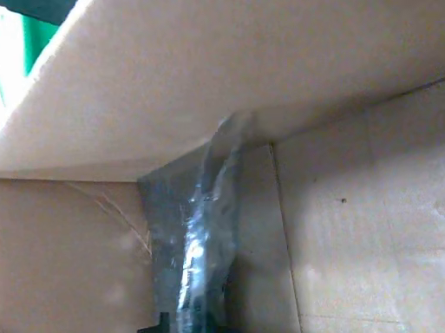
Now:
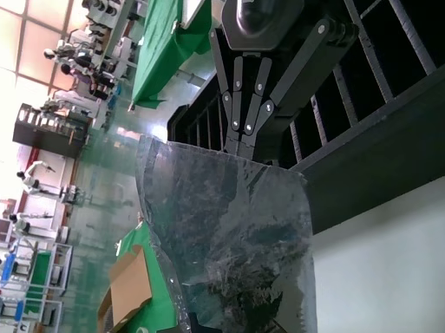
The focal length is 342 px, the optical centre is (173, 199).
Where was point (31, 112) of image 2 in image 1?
out of view
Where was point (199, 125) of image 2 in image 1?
out of view
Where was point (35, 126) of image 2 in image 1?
out of view
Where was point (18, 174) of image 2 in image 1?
out of view
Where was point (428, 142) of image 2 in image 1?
out of view
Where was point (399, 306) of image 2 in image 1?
out of view
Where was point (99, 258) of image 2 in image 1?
out of view
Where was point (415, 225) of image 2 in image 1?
out of view
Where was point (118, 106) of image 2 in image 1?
out of view
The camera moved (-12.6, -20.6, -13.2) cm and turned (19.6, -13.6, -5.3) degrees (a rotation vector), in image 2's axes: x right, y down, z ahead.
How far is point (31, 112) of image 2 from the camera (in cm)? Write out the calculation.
Match in image 1: out of view, so can't triangulate
Depth: about 775.0 cm
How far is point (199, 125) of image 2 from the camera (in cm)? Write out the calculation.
Match in image 1: out of view, so can't triangulate
Depth: about 71.6 cm
